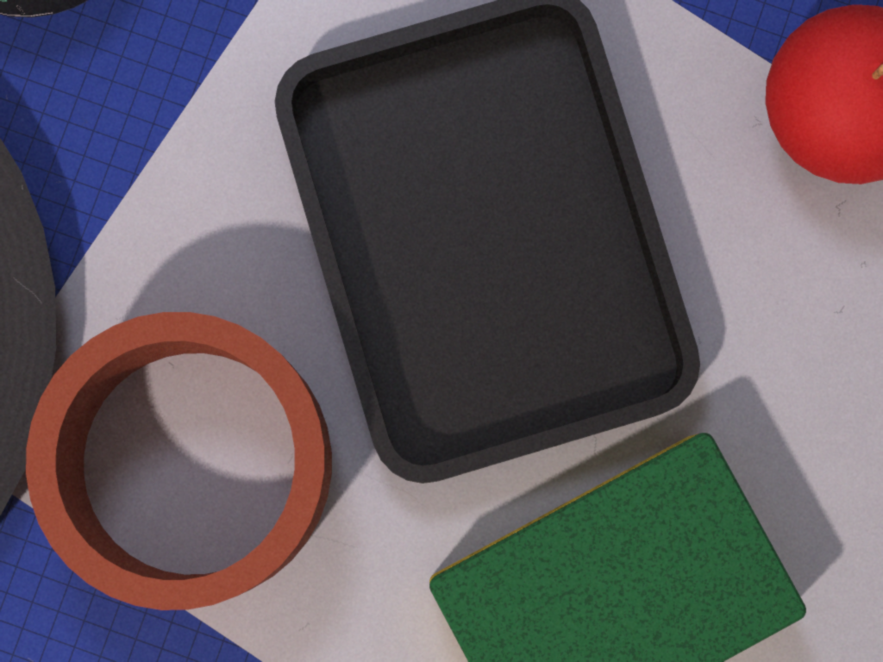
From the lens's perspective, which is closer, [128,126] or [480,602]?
[480,602]

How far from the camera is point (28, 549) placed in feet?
2.039

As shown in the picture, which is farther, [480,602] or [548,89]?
[548,89]

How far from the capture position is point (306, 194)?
2.015 ft

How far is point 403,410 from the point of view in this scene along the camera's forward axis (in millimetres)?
624

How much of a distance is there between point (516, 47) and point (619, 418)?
13.6 cm

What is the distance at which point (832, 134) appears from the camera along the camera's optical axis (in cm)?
58.9

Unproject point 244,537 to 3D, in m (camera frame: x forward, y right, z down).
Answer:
(0.622, -0.068, 0.071)

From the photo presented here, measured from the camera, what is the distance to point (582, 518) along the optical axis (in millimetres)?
594

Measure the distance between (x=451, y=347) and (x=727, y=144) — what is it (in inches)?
4.75

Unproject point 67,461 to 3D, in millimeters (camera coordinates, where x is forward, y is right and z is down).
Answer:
(596, -123, 43)

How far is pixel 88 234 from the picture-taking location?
2.074 feet

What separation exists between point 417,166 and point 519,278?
2.08 inches

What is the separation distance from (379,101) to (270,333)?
3.52 inches

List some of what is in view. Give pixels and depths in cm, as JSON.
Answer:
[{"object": "tray", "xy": [485, 236], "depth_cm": 63.0}]

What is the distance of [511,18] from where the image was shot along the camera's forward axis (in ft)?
2.062

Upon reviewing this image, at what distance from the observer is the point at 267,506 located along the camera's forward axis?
623 millimetres
